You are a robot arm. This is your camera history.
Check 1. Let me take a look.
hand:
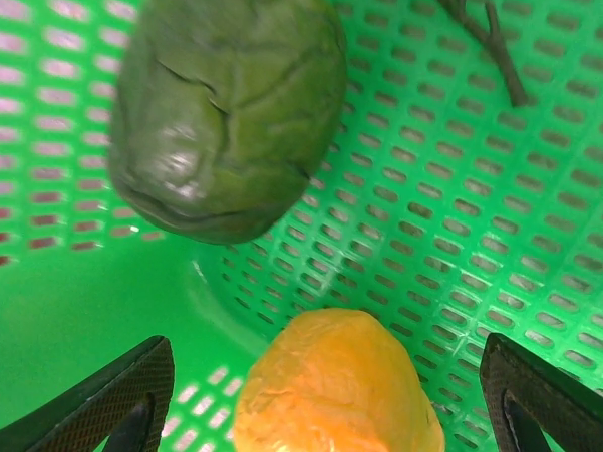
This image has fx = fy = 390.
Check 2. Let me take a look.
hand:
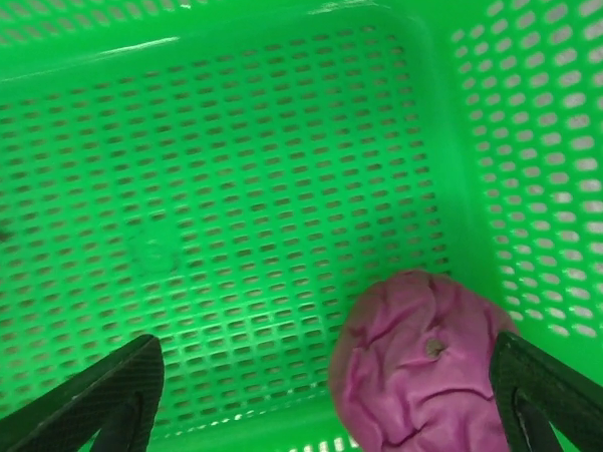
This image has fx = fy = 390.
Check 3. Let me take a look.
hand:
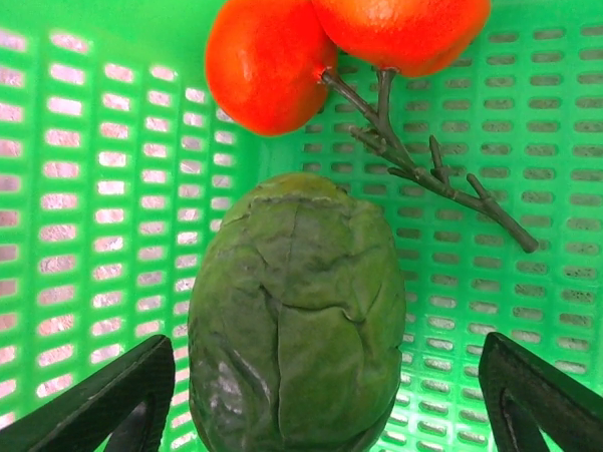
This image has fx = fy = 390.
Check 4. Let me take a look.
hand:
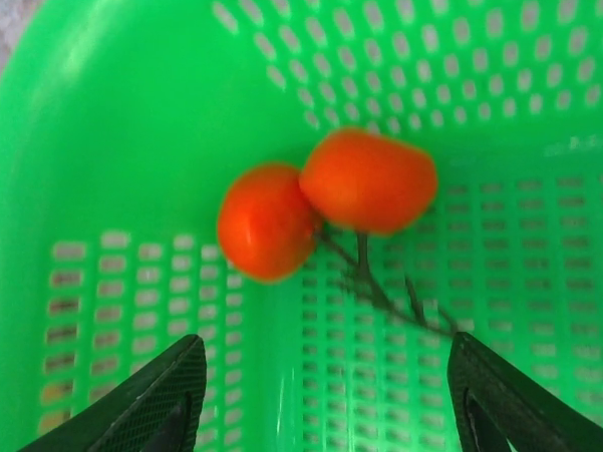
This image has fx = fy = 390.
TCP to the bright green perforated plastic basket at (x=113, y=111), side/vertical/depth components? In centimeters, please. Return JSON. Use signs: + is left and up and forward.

{"left_cm": 5.8, "up_cm": 5.1, "forward_cm": 3.6}

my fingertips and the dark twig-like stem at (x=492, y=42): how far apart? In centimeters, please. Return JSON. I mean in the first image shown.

{"estimate_cm": 9.0}

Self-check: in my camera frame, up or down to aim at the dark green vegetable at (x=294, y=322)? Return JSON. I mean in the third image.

{"estimate": "up"}

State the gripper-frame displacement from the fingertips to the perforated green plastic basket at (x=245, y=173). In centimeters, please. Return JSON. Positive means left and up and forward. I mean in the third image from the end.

{"left_cm": 3.8, "up_cm": 0.8, "forward_cm": 10.5}

